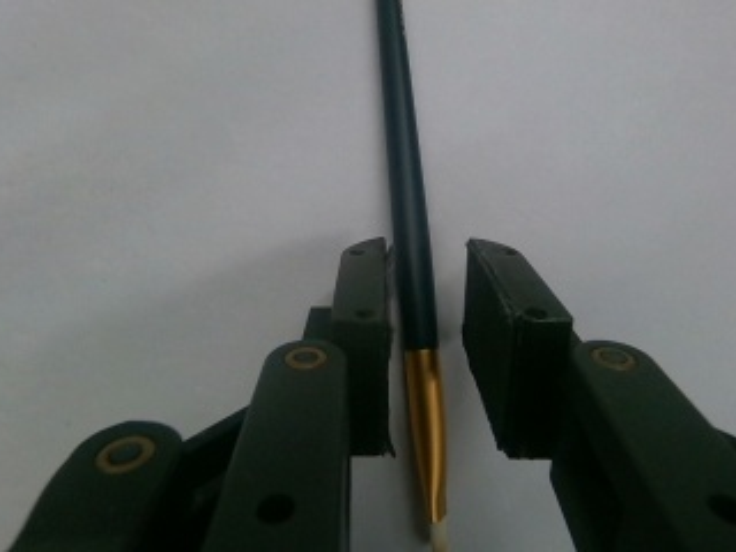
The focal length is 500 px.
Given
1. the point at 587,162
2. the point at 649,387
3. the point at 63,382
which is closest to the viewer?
the point at 649,387

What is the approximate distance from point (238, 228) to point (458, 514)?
3.10 inches

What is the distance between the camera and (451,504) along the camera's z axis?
0.108 m

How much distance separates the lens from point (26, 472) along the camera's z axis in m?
0.098

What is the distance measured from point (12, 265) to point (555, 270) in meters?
0.119

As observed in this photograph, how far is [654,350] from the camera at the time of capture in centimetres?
11.8

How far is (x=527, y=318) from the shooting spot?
72 mm

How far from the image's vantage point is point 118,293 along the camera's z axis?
0.345ft

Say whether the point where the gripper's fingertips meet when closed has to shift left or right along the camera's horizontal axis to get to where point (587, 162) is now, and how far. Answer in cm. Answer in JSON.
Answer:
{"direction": "right", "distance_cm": 4.3}

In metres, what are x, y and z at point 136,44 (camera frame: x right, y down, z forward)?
(-0.052, -0.052, 0.112)

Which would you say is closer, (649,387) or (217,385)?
(649,387)

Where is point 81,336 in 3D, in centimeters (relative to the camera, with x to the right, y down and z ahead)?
(-5.9, 1.3, 10.3)

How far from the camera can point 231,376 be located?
4.16 inches

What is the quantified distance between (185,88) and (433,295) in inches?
2.84

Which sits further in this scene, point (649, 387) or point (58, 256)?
point (58, 256)

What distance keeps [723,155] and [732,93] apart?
19 mm

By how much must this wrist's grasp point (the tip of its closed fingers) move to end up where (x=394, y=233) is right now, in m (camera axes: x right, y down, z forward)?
(-0.006, -0.012, 0.002)

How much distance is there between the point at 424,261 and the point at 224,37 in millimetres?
69

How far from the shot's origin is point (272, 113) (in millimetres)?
114

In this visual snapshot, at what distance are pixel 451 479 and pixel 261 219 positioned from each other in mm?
71

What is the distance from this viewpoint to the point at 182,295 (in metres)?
0.107

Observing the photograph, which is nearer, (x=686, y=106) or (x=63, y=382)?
(x=63, y=382)

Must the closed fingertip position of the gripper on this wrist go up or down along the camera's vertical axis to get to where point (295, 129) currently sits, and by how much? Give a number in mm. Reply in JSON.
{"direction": "up", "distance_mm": 35}

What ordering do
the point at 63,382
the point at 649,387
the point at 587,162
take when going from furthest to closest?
the point at 587,162
the point at 63,382
the point at 649,387

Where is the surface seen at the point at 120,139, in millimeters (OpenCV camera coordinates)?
(-54, -30, 109)

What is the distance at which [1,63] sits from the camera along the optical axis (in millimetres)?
108

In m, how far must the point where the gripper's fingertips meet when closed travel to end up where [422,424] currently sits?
0.030
